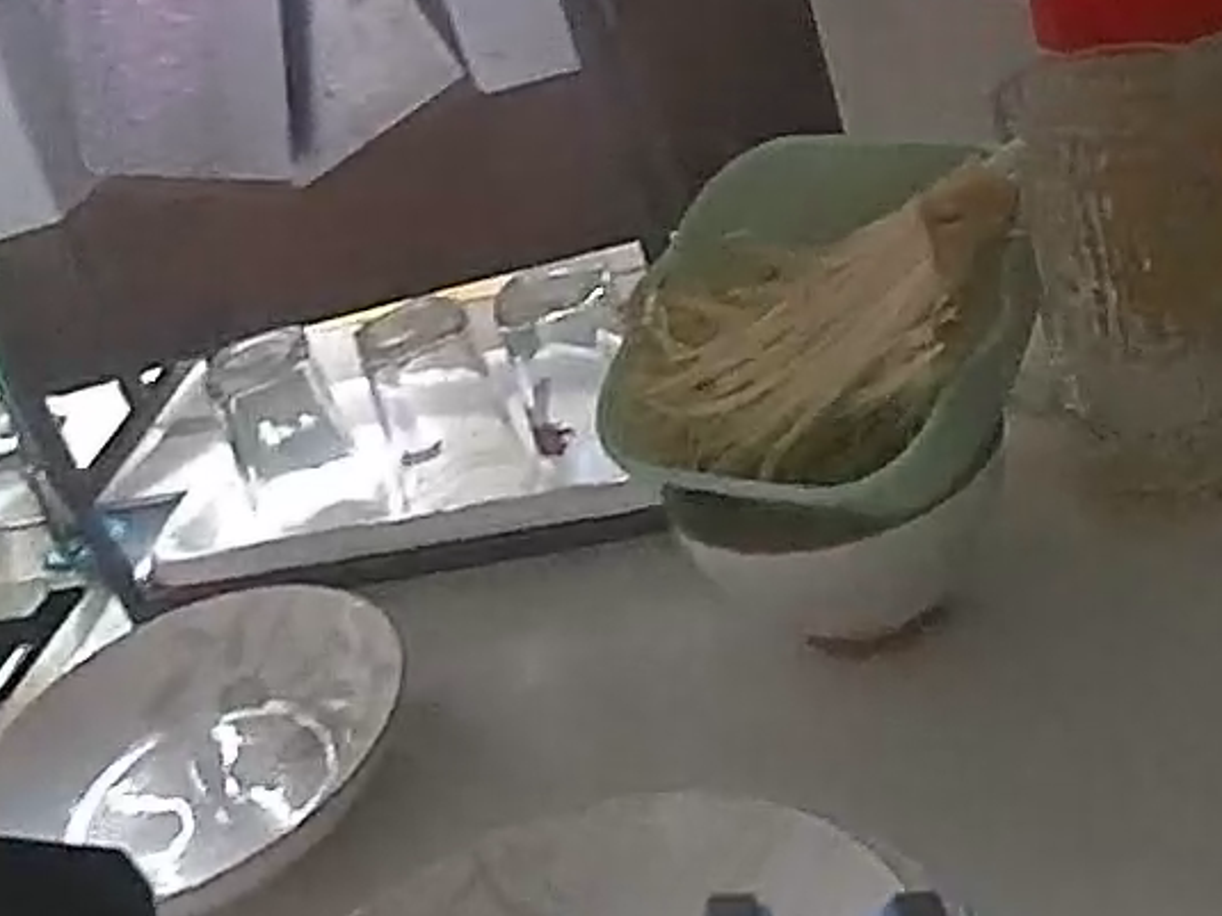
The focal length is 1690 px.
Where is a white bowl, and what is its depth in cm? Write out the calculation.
Pixel: (834, 585)
Edges: (706, 580), (975, 540)
Apparent span = √((975 - 706)² + (580 - 540)²) = 272 px
Real span ≈ 8.7 cm
Depth = focal length × real span / apparent span = 1690 × 8.7 / 272 = 54.1 cm
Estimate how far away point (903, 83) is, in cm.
70.6
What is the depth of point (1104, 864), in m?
0.466
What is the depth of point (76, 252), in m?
0.657
